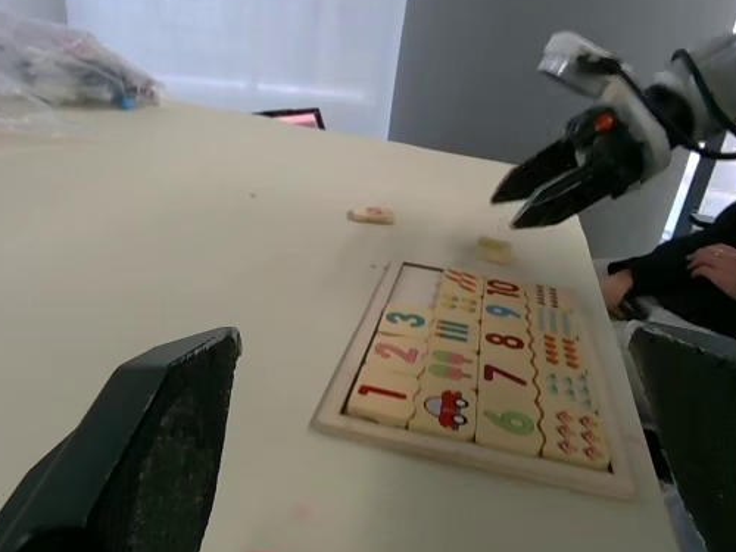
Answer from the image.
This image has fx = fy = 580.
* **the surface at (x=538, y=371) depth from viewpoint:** 30 cm
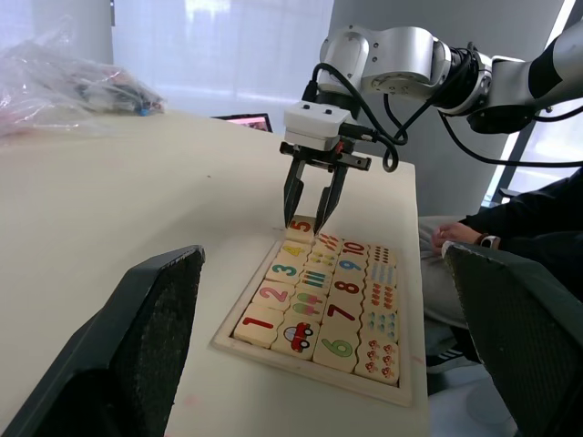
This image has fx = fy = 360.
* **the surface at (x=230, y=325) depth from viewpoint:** 26 cm
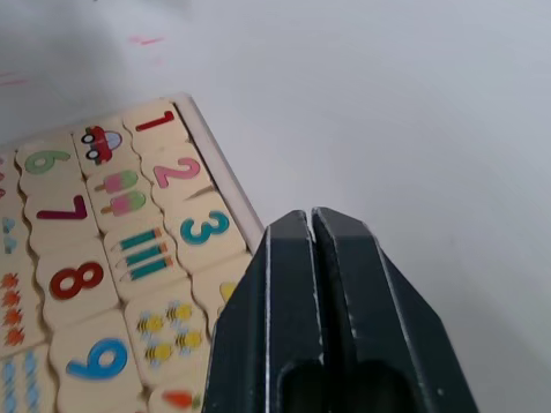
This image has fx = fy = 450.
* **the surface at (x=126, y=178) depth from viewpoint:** 22 cm
